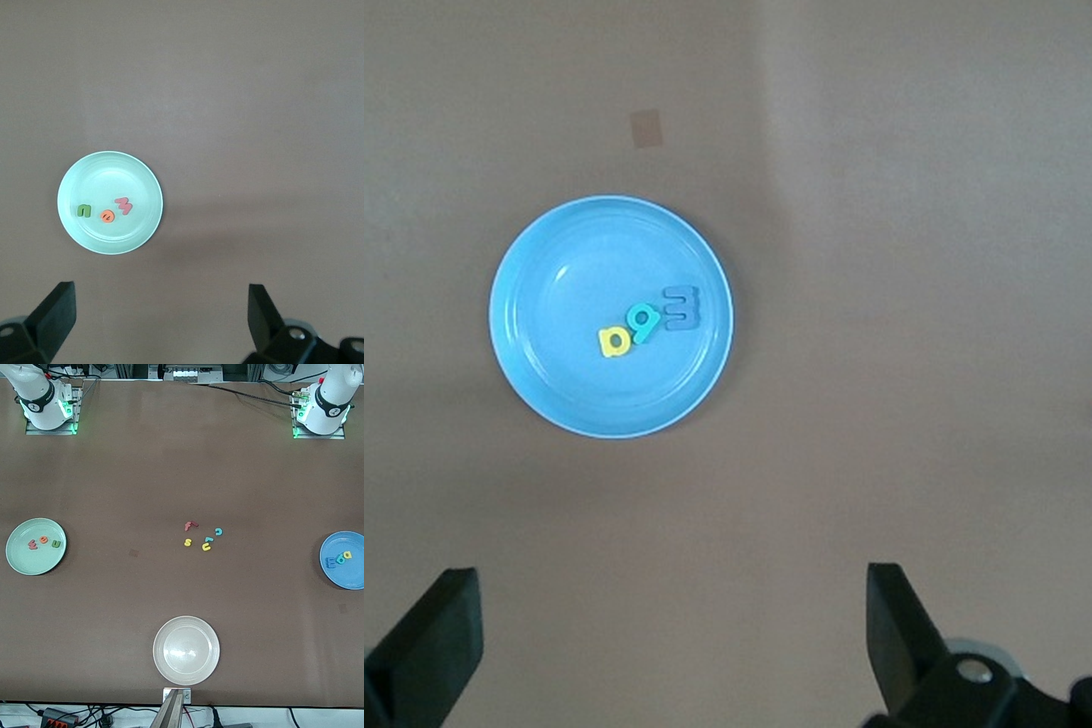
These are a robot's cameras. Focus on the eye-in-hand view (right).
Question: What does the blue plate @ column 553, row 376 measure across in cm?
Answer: 19.8

